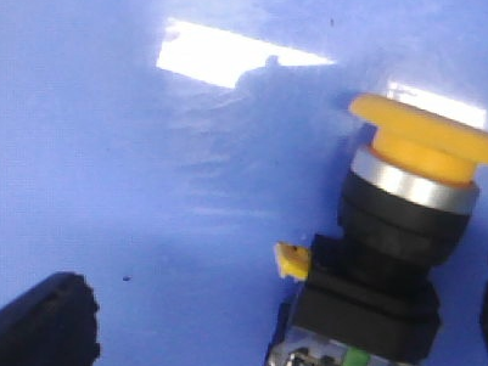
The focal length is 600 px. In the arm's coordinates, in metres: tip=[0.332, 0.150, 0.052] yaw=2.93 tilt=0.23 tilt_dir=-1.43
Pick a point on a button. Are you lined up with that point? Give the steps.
Button: pixel (385, 282)
Where the gripper would land: (292, 307)
Error right in the picture ≈ 0.021 m
Error up in the picture ≈ 0.007 m
Picture right, in the arm's axes = (cos(yaw), sin(yaw)) = (cos(2.93), sin(2.93)) = (-0.978, 0.210)
Picture up, in the arm's axes = (-sin(yaw), cos(yaw)) = (-0.210, -0.978)
Move = error right × picture right + error up × picture up = 0.021 × (-0.978, 0.210) + 0.007 × (-0.210, -0.978) = (-0.022, -0.002) m
Target = tip + move = (0.332, 0.150) + (-0.022, -0.002) = (0.310, 0.148) m
Length of the move = √((-0.022)² + (-0.002)²) = 0.022 m
Lined up (within 0.02 m)? 0.022 ≥ 0.02, so no
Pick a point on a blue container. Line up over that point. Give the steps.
Blue container: pixel (142, 148)
Where the gripper would land: (292, 307)
Error right in the picture ≈ -0.043 m
Error up in the picture ≈ 0.032 m
Picture right, in the arm's axes = (cos(yaw), sin(yaw)) = (cos(2.93), sin(2.93)) = (-0.978, 0.210)
Picture up, in the arm's axes = (-sin(yaw), cos(yaw)) = (-0.210, -0.978)
Move = error right × picture right + error up × picture up = -0.043 × (-0.978, 0.210) + 0.032 × (-0.210, -0.978) = (0.035, -0.040) m
Target = tip + move = (0.332, 0.150) + (0.035, -0.040) = (0.367, 0.110) m
Length of the move = √(0.035² + (-0.040)²) = 0.053 m
Lined up before the move (within 0.02 m)? 0.053 ≥ 0.02, so no
